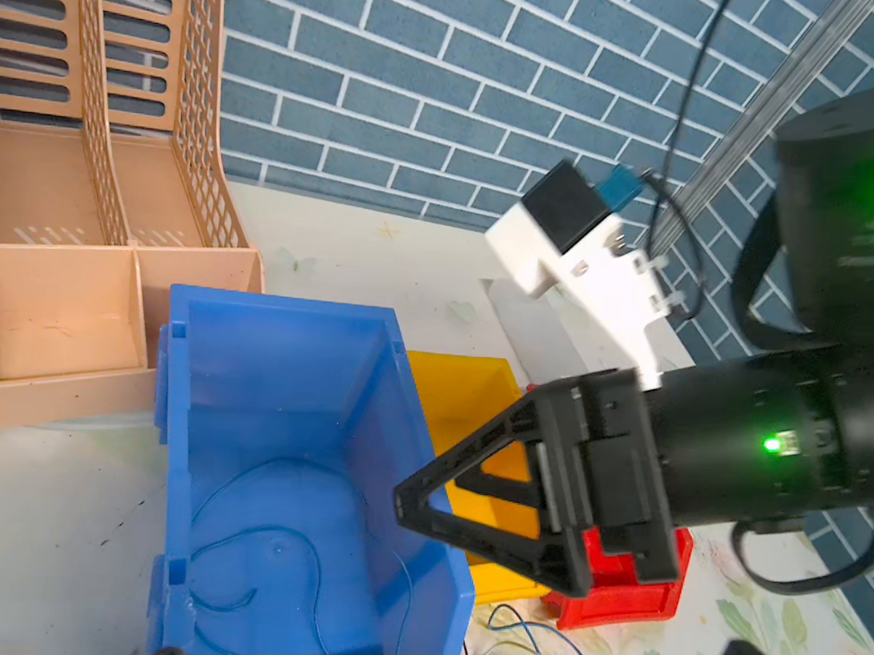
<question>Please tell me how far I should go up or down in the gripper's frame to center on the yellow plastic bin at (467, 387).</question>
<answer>down: 0.160 metres</answer>
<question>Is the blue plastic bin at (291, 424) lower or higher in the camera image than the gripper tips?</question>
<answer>higher</answer>
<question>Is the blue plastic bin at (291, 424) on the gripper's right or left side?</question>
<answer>left</answer>
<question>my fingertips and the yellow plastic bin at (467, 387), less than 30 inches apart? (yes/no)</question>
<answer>yes</answer>
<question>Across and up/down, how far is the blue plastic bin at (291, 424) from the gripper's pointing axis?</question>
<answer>left: 0.125 metres / down: 0.150 metres</answer>
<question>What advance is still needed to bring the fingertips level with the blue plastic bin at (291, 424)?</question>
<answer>0.284 metres</answer>
